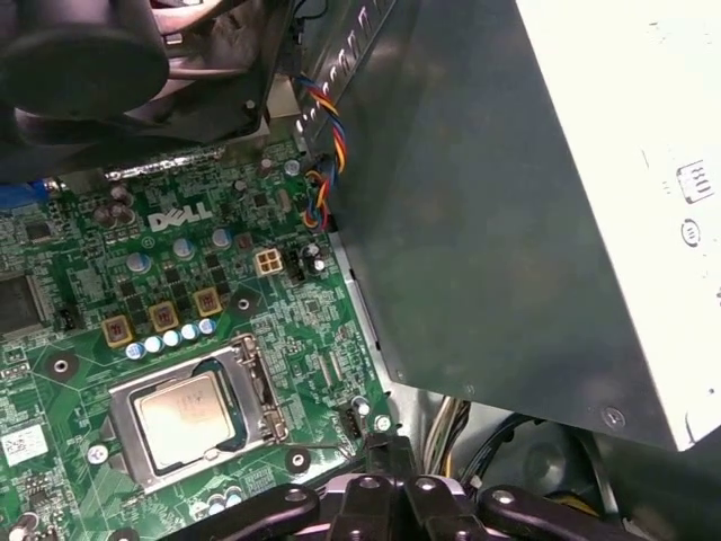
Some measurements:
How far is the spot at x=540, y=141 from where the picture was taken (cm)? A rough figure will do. 10
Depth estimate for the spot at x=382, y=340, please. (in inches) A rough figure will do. 9
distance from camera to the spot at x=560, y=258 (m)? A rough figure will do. 0.10
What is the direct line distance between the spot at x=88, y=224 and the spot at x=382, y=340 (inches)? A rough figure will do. 6
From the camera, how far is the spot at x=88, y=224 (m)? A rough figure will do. 0.19
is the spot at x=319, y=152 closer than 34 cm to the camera yep
